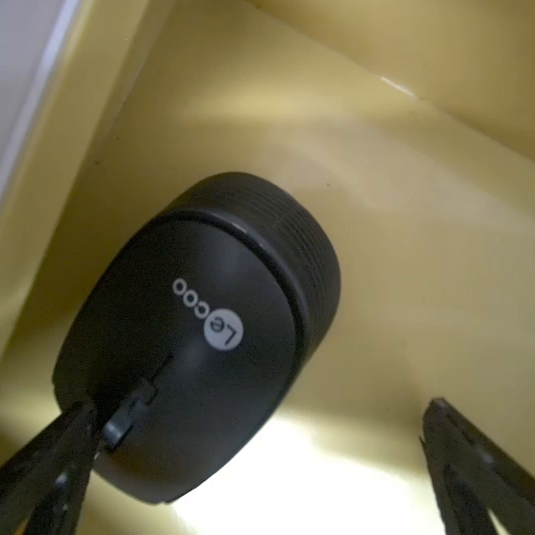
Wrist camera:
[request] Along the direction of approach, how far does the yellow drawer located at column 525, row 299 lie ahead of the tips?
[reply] The yellow drawer located at column 525, row 299 is 1.9 centimeters ahead.
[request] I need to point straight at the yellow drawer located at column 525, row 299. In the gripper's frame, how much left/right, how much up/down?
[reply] It's 7.7 centimeters right and 2.6 centimeters up.
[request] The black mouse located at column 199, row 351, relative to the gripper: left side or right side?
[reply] My answer: left.
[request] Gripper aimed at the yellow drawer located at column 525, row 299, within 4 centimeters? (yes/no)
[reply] no
